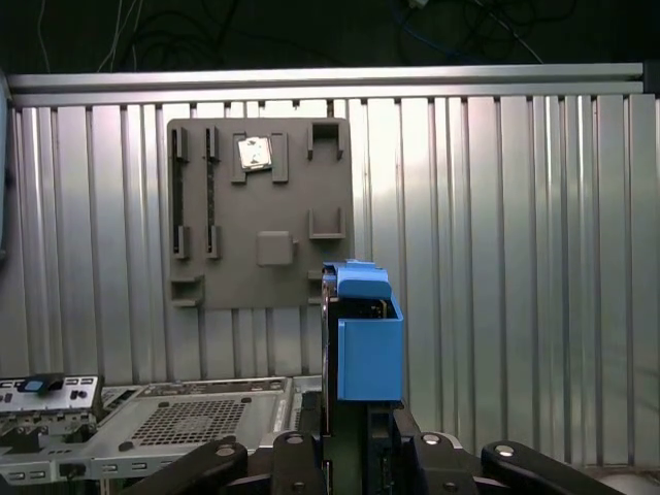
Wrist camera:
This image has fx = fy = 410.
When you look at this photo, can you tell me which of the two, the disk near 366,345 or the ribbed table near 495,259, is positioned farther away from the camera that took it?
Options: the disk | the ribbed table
the ribbed table

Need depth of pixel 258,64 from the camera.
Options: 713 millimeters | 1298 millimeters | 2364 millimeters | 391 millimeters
1298 millimeters

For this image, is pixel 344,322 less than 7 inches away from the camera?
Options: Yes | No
Yes

